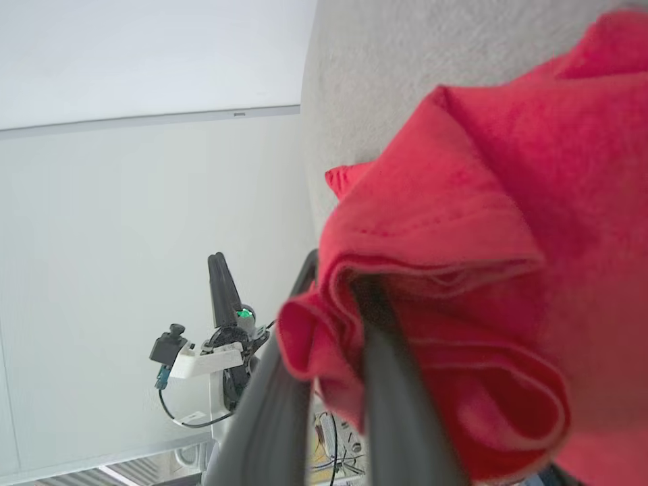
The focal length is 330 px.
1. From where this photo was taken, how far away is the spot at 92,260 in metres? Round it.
Close to 0.85 m.
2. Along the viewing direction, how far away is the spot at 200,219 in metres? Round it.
About 0.90 m.
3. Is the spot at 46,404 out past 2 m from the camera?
No
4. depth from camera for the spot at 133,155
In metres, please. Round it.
Approximately 0.88 m.
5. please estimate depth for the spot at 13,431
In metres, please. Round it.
The camera is 0.80 m from the spot at 13,431.
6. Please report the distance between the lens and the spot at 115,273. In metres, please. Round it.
Estimated at 0.85 m.
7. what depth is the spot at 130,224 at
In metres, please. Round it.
I'd say 0.87 m.
